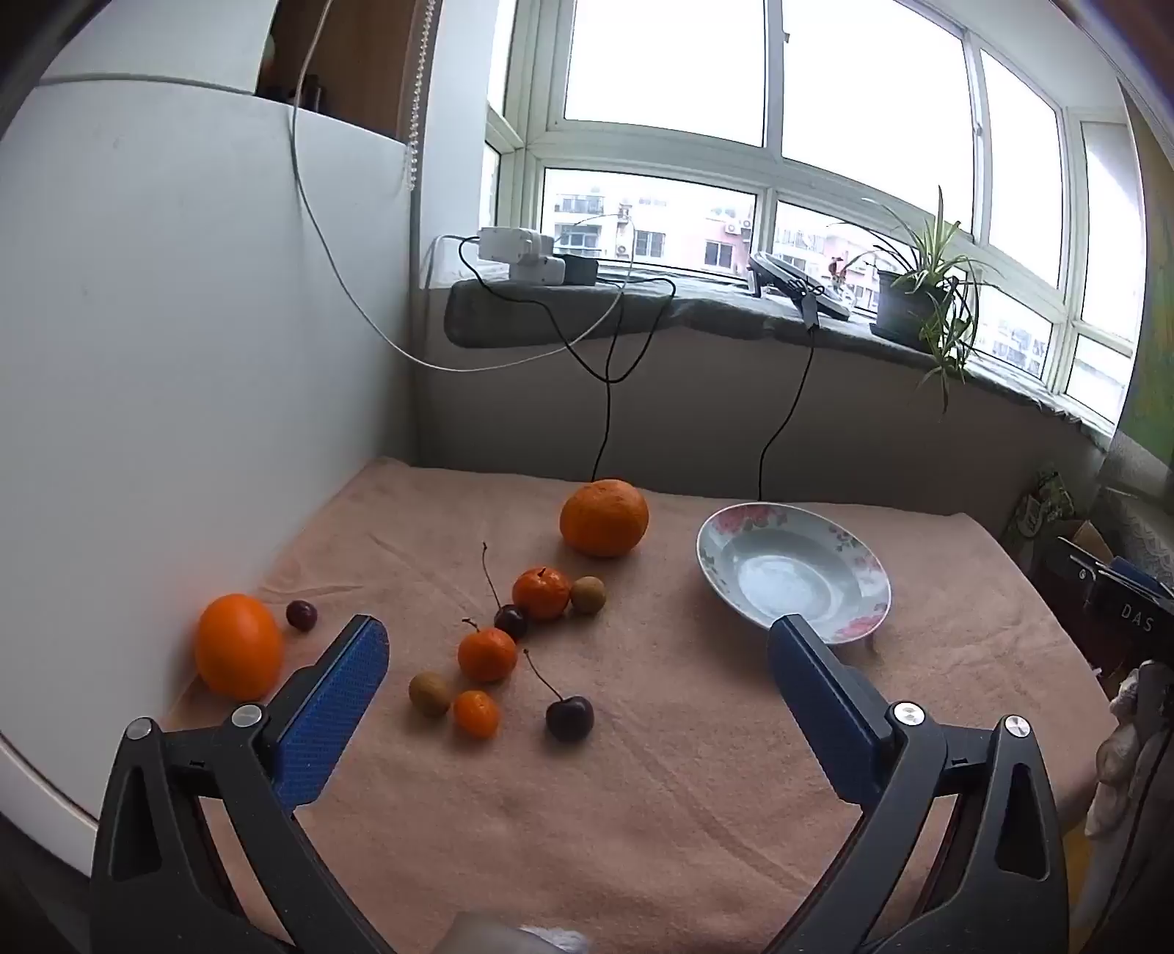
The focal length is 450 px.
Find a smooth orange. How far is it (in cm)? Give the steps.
Location: (540, 591)
Edges: (522, 574), (564, 610)
Size in pixels = √((564 - 522)² + (610 - 574)²) = 55 px
Real size ≈ 3.9 cm
Distance from the camera = focal length × real size / size in pixels = 450 × 3.9 / 55 = 31.9 cm
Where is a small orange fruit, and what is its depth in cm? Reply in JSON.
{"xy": [475, 710], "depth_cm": 22.4}
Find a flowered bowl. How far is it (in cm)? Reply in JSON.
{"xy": [776, 561], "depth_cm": 37.7}
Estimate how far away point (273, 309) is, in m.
0.275
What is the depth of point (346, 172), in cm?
31.4
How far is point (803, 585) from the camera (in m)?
0.352
